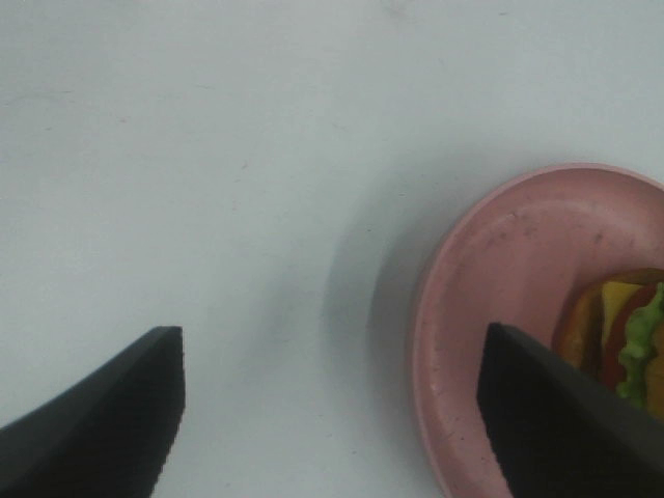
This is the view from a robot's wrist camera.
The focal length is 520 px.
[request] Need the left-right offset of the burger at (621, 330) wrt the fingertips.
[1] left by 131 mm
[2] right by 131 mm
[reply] 2
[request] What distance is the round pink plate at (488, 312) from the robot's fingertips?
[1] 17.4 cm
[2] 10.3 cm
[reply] 1
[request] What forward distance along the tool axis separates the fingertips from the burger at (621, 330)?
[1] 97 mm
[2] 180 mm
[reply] 1
